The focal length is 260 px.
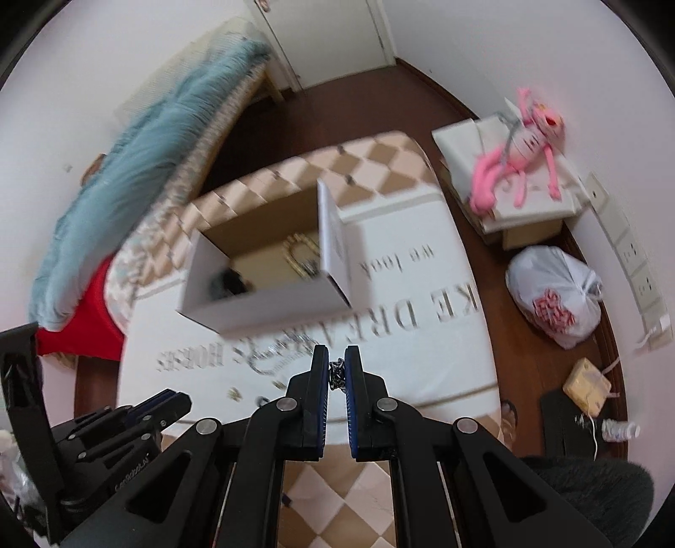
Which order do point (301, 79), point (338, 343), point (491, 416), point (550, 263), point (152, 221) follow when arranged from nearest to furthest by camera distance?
1. point (491, 416)
2. point (338, 343)
3. point (550, 263)
4. point (152, 221)
5. point (301, 79)

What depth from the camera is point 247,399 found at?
255 millimetres

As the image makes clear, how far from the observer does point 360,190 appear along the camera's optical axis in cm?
33.8

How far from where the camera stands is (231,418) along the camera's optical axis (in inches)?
9.82

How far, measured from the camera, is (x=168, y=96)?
1286mm

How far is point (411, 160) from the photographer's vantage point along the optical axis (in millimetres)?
337

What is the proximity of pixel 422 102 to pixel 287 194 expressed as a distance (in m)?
1.444

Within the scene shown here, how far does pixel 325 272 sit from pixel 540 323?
0.559 meters

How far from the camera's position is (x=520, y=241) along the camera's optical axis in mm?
568

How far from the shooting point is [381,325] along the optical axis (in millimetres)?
248

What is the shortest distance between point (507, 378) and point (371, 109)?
4.914 ft

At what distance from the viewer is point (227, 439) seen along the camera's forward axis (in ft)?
0.201

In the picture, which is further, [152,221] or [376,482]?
[152,221]

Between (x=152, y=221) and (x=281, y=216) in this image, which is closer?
(x=281, y=216)

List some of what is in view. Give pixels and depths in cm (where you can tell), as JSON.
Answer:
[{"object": "gold bead bracelet", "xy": [301, 253]}, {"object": "silver chain", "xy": [336, 375]}, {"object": "pink plush toy", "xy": [515, 165], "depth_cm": 54.4}, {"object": "open white cardboard box", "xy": [270, 308], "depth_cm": 24.9}, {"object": "white plastic bag", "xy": [557, 295], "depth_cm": 41.8}]

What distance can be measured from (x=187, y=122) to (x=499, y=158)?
97.8 cm

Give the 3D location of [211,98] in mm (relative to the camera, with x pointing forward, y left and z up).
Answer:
(780, 515, 782)

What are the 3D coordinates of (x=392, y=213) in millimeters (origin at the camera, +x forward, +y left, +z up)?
(304, -69, 90)
